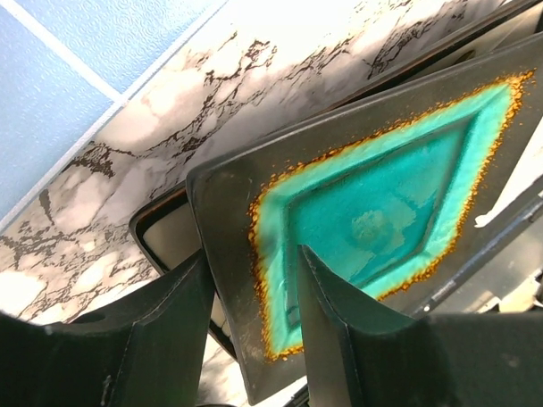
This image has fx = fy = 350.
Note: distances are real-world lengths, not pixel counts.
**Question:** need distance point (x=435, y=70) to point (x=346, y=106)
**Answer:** 2.0 inches

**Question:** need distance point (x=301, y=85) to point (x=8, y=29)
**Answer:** 3.8 inches

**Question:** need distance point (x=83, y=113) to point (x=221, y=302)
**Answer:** 3.6 inches

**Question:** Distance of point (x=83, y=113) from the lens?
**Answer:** 4.0 inches

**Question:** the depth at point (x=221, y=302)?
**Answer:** 5.9 inches

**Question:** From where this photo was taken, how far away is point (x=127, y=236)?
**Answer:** 5.7 inches

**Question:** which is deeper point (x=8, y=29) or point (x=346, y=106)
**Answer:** point (x=346, y=106)

